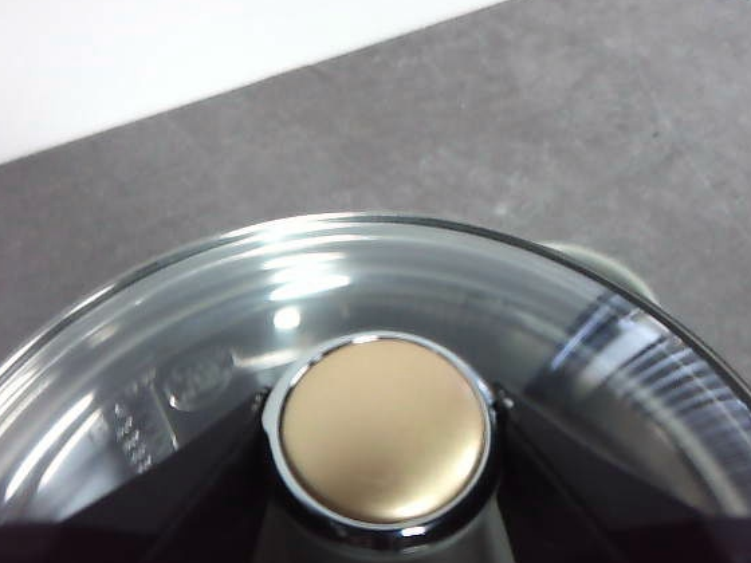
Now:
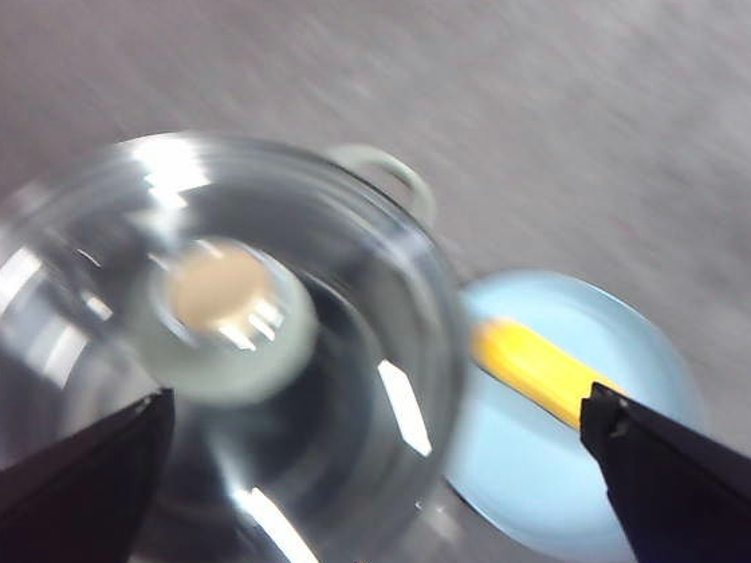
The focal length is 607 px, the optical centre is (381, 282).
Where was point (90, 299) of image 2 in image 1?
hidden
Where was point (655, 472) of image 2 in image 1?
on the gripper
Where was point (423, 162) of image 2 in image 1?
hidden
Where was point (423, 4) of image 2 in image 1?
[559, 126]
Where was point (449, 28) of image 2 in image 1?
[594, 146]
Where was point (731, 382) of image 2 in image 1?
out of view
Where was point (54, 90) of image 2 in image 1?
[162, 229]
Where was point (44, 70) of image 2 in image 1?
[155, 210]
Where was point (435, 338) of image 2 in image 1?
hidden
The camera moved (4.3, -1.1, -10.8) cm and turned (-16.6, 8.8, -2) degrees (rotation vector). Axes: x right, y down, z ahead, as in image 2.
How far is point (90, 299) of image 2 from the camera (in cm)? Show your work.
In image 1: hidden, so can't triangulate
Depth by eye ≈ 31.5 cm
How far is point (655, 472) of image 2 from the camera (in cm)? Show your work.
In image 1: it moves with the camera, so can't triangulate
Depth by eye ≈ 10.6 cm
